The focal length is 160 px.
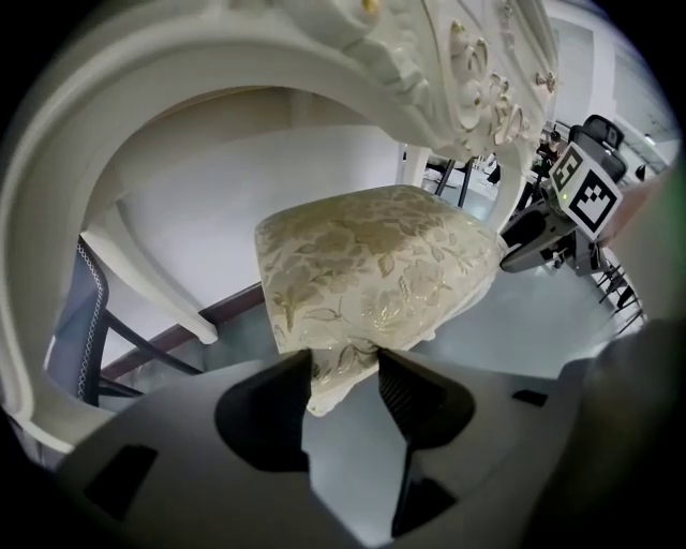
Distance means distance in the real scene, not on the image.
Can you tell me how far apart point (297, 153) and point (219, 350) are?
69.5 centimetres

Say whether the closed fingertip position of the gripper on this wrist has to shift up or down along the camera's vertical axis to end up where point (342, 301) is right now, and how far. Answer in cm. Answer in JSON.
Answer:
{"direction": "up", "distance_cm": 3.4}

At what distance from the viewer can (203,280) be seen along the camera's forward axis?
16.64 inches

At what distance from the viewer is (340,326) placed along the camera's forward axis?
10.5 cm

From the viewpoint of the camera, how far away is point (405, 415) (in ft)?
0.225

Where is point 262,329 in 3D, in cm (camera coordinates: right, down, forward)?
(-30.2, 20.5, 54.3)

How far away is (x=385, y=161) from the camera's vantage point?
21.43 inches

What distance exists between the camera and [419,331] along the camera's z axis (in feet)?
0.366

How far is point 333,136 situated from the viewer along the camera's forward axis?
0.392 metres

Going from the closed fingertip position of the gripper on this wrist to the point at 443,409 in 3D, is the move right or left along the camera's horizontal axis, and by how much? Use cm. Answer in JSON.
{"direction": "right", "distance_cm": 3.0}

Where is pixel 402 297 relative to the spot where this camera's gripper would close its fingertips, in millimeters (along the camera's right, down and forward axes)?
(36, -36, 6)

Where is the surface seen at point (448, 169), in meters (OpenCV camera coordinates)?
(0.492, -0.491, 0.605)

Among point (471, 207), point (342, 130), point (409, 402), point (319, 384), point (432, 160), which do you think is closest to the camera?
point (409, 402)

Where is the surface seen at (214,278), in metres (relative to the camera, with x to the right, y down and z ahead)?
(-0.420, 0.013, 0.446)

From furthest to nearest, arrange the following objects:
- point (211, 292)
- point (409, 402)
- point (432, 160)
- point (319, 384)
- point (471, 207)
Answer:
1. point (471, 207)
2. point (432, 160)
3. point (211, 292)
4. point (319, 384)
5. point (409, 402)

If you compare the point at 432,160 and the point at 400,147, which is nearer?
the point at 400,147

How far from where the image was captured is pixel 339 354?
0.324 ft

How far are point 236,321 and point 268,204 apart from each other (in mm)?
460

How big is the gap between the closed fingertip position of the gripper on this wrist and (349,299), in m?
0.036

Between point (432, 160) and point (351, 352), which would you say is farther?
point (432, 160)

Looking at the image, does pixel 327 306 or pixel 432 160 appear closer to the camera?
pixel 327 306

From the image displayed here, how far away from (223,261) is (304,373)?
50.7cm

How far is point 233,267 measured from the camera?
471 mm

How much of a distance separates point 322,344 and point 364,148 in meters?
0.607

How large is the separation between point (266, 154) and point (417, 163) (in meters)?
0.520

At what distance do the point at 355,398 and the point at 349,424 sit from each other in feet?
0.261

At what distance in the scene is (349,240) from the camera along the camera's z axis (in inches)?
5.56
